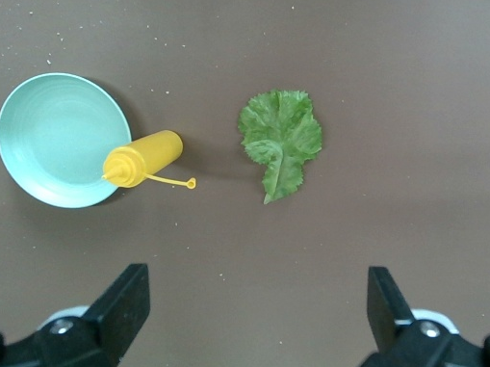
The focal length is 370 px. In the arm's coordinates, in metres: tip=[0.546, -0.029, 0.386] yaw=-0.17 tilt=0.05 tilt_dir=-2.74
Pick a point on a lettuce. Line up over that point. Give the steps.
Lettuce: pixel (280, 130)
Going straight down, the gripper lands at: (288, 142)
Error right in the picture ≈ -0.011 m
Error up in the picture ≈ 0.018 m
Picture right, in the arm's axes = (cos(yaw), sin(yaw)) = (cos(-0.17), sin(-0.17)) = (0.986, -0.169)
Picture up, in the arm's axes = (-sin(yaw), cos(yaw)) = (0.169, 0.986)
Move = error right × picture right + error up × picture up = -0.011 × (0.986, -0.169) + 0.018 × (0.169, 0.986) = (-0.008, 0.020) m
Goal = tip + move = (0.546, -0.029) + (-0.008, 0.020) = (0.538, -0.009) m
Length of the move = √((-0.008)² + 0.020²) = 0.022 m
Already lined up (within 0.02 m)? 0.022 ≥ 0.02, so no
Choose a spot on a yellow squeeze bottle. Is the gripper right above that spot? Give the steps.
Yellow squeeze bottle: pixel (133, 162)
Going straight down, the gripper lands at: (288, 142)
Error right in the picture ≈ -0.166 m
Error up in the picture ≈ 0.001 m
Picture right, in the arm's axes = (cos(yaw), sin(yaw)) = (cos(-0.17), sin(-0.17)) = (0.986, -0.169)
Picture up, in the arm's axes = (-sin(yaw), cos(yaw)) = (0.169, 0.986)
Move = error right × picture right + error up × picture up = -0.166 × (0.986, -0.169) + 0.001 × (0.169, 0.986) = (-0.164, 0.029) m
Goal = tip + move = (0.546, -0.029) + (-0.164, 0.029) = (0.382, 0.000) m
Length of the move = √((-0.164)² + 0.029²) = 0.167 m
Lined up (within 0.02 m)? 0.167 ≥ 0.02, so no
